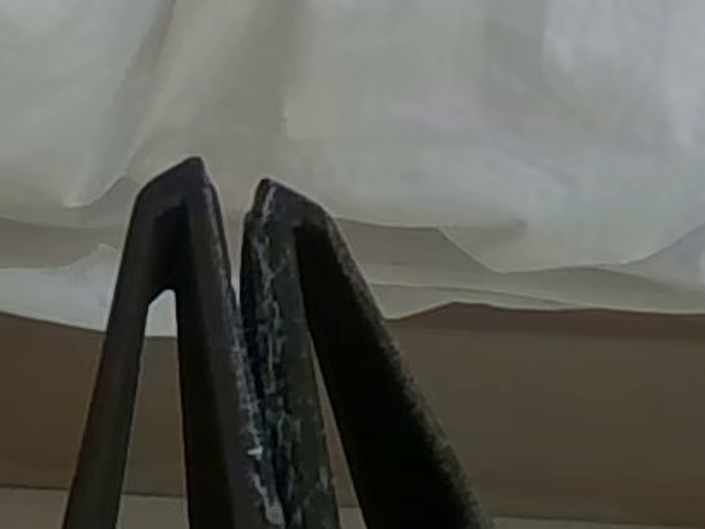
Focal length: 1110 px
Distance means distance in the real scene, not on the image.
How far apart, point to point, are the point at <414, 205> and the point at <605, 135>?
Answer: 86 mm
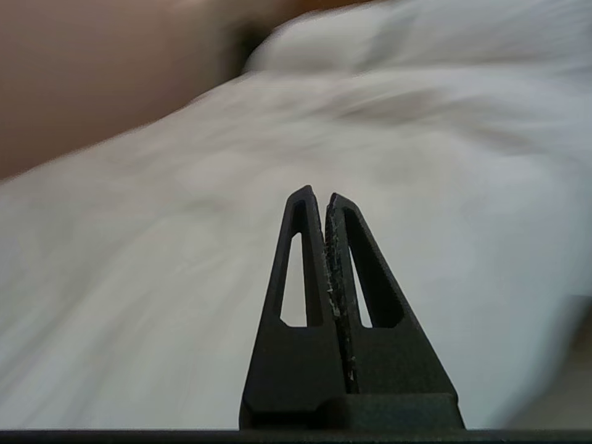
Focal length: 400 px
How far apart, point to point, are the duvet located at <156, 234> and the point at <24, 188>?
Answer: 774 mm
